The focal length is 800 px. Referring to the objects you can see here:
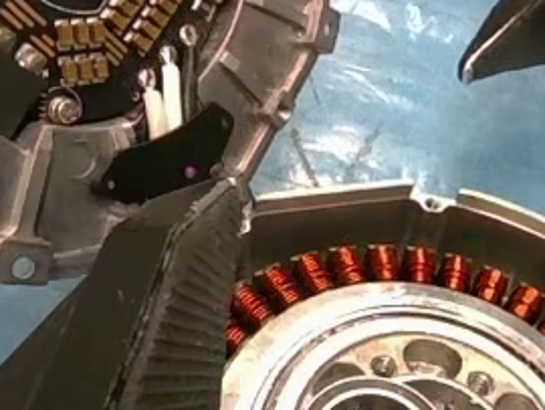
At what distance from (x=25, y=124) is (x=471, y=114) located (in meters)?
0.133

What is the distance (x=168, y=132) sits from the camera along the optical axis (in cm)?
11.4

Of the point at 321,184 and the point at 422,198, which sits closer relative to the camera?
the point at 422,198

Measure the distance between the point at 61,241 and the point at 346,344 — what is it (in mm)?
42

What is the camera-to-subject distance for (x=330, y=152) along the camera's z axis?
18.9 centimetres

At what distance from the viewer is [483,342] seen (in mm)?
120

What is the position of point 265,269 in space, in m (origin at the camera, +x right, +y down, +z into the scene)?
(-0.001, 0.010, 0.130)

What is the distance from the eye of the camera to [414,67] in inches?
8.69

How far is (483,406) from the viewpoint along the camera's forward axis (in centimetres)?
11.2

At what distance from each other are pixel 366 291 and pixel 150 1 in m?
0.054

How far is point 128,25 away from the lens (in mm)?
113

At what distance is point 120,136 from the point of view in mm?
111

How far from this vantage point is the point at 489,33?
177 millimetres

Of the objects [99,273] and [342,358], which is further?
[342,358]

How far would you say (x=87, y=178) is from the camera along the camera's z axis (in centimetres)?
10.9

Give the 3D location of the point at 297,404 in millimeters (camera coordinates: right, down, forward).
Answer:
(4, 27, 110)

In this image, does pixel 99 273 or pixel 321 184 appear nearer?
pixel 99 273

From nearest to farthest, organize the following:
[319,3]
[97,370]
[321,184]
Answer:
[97,370] < [319,3] < [321,184]

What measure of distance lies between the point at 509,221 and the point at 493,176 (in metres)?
0.060

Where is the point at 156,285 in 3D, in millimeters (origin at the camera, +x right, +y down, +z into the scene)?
(-11, 8, 77)

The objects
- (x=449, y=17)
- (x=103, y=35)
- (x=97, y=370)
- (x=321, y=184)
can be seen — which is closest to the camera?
(x=97, y=370)

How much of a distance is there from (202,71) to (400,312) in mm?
47

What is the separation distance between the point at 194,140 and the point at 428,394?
0.050 meters
